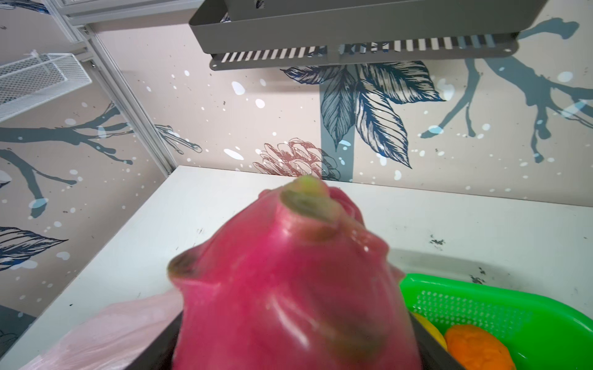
In this image, is the spot at (174, 342) over 14 cm away from the camera?
A) Yes
B) No
-> B
How far does the camera sit from the orange at (475, 347)?
A) 26 cm
B) 18 cm
-> A
What's the depth of the spot at (207, 29) in this frame?
A) 28 cm
B) 60 cm
-> A
Compare the spot at (395, 53) with the spot at (187, 51): which one is closer to the camera?
A) the spot at (395, 53)
B) the spot at (187, 51)
-> A
what is distance of the spot at (77, 270) to the camera
A) 38 cm
B) 19 cm
C) 26 cm
D) 54 cm
-> D
how far away is the spot at (77, 270) from the orange at (475, 347)
A) 84 cm
B) 176 cm
-> A
Please compare the spot at (140, 161) and the spot at (462, 167) and say which is nearer to the camera.
A) the spot at (462, 167)
B) the spot at (140, 161)
-> A
